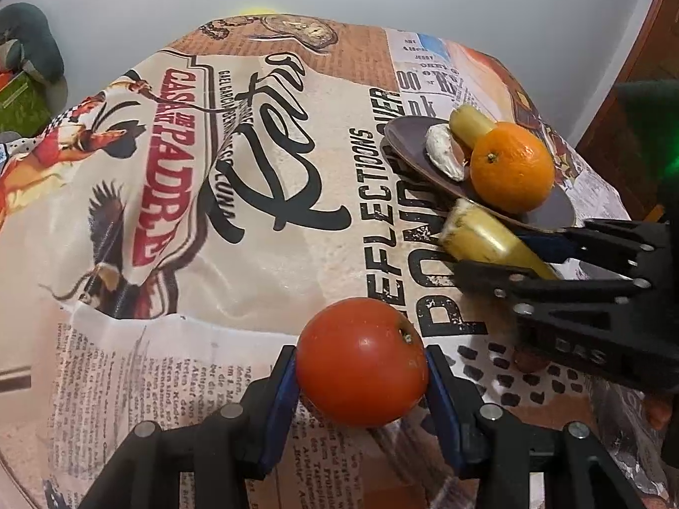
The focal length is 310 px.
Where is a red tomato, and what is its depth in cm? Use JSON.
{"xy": [361, 359], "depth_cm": 9.2}
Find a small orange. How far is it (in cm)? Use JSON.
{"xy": [510, 163], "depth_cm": 17.9}
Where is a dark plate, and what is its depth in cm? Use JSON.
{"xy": [405, 134], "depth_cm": 24.8}
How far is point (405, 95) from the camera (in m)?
0.345
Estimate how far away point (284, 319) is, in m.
0.144
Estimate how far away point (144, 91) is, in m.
0.193
